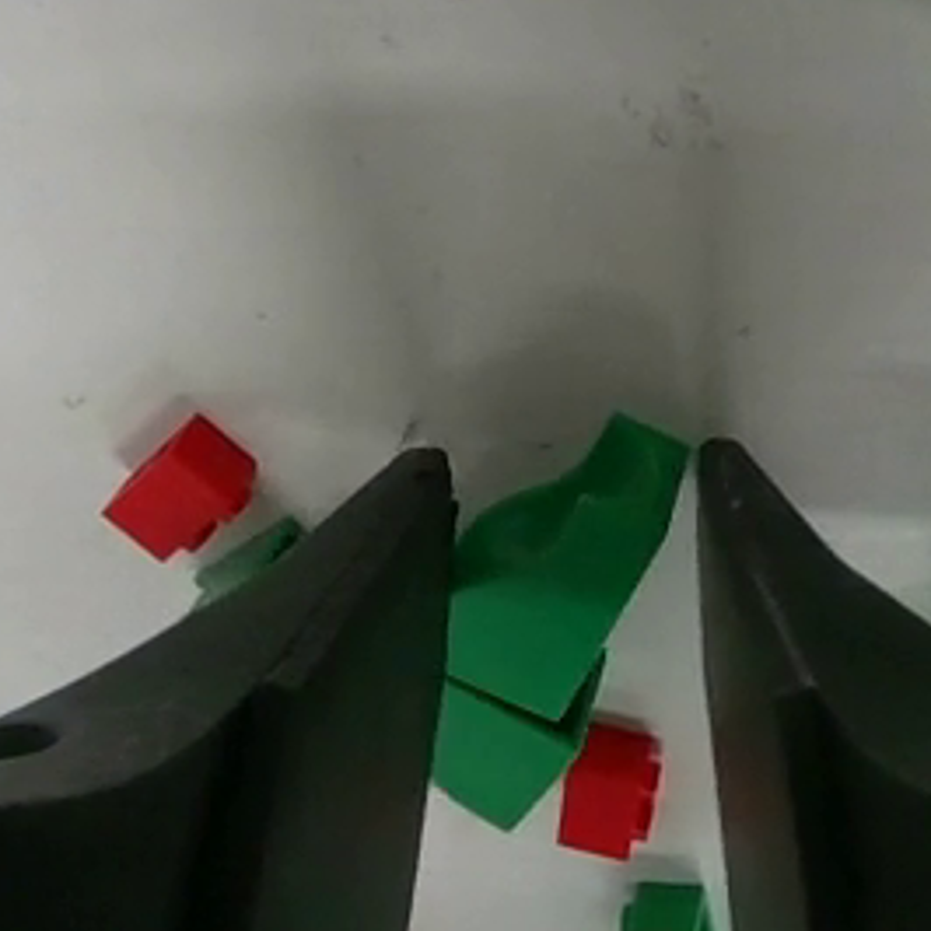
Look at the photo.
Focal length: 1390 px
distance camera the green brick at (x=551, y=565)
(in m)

I'd estimate 0.143m.

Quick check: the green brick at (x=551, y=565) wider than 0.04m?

Nope.

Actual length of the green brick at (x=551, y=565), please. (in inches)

I make the green brick at (x=551, y=565) about 1.4in.

